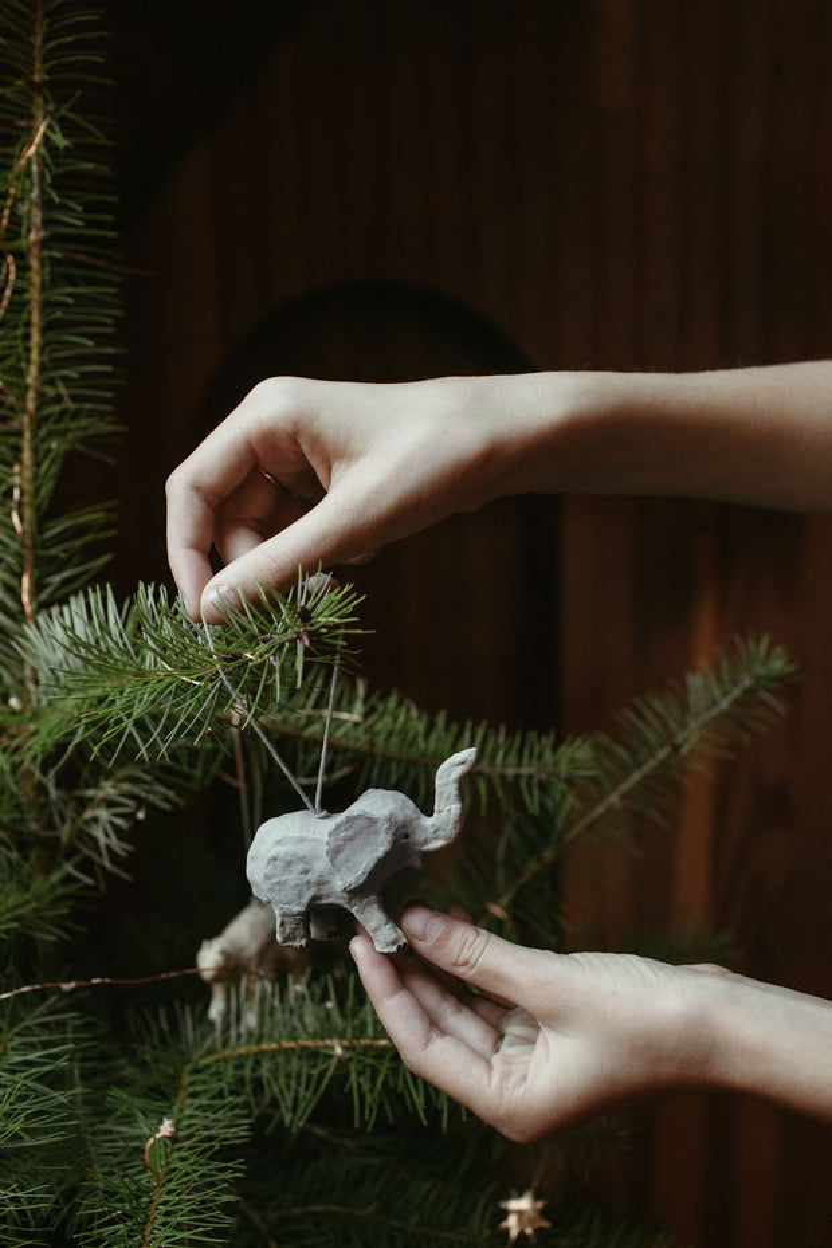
**Compute the real length of the gray elephant figurine. A rough figure will do.**
9 cm

**Tell me the distance between the gray elephant figurine at pixel [350, 856] and the hanging string at pixel [254, 721]. A rough figure will do.**
6 cm

